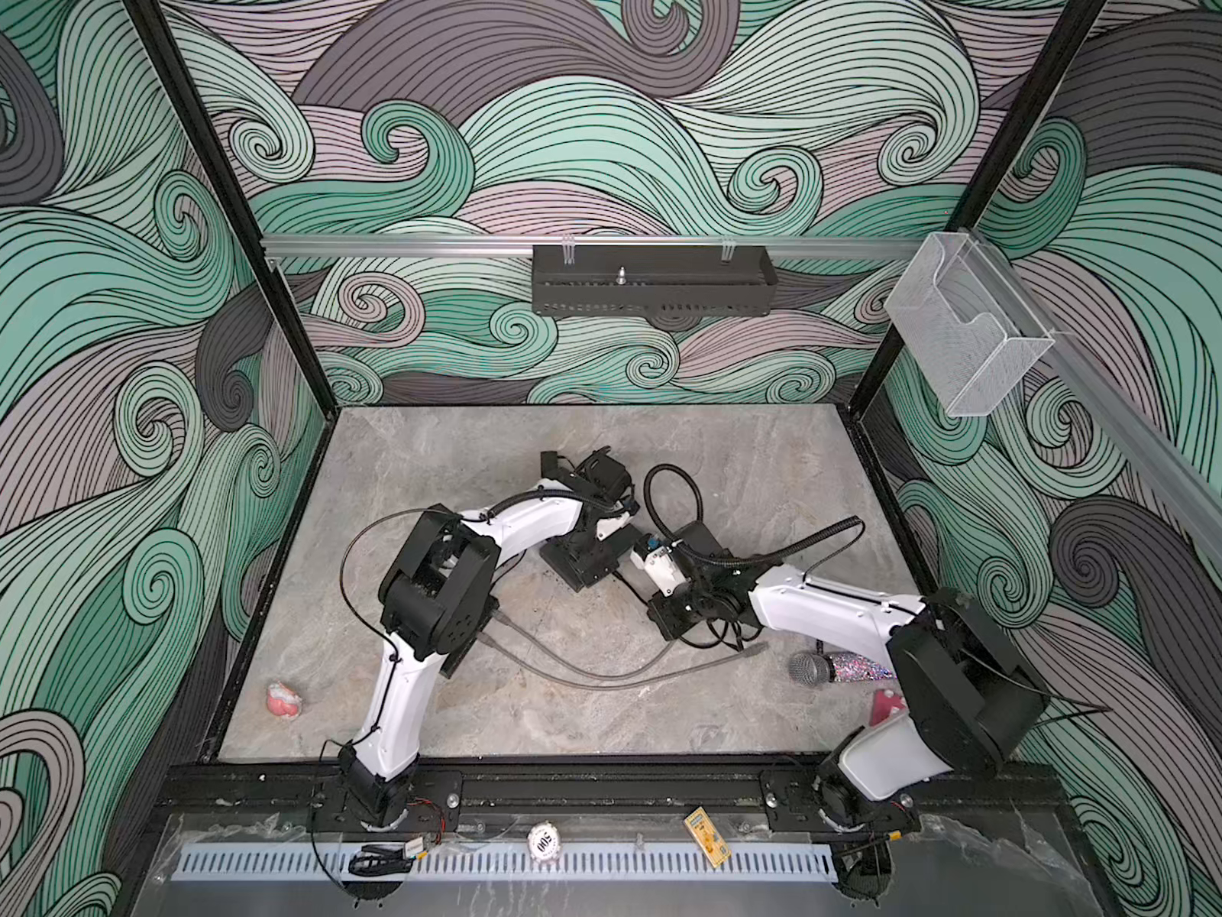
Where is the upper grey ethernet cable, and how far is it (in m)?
(551, 651), 0.886 m
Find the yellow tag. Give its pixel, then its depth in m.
(718, 850), 0.702 m
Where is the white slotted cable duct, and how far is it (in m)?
(556, 862), 0.706 m
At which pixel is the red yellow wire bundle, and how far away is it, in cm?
(443, 827), 71.8 cm
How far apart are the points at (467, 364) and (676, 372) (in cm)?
46.7
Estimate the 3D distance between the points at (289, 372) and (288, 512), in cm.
28.3
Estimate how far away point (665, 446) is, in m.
1.18
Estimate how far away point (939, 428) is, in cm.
103.5
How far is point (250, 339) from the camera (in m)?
0.99
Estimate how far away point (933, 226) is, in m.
0.98
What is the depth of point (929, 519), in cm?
105.5
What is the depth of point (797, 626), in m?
0.59
